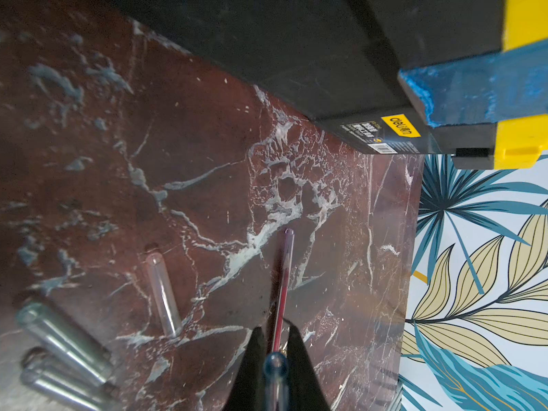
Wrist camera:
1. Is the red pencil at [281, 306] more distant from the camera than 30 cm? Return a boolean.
False
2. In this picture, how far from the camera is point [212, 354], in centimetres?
16.4 cm
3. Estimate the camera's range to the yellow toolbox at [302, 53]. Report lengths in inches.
4.5 in
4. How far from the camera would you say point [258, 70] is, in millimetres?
135 mm
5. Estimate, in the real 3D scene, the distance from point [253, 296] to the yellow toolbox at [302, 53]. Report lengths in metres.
0.162 m
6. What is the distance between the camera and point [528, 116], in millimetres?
110 mm
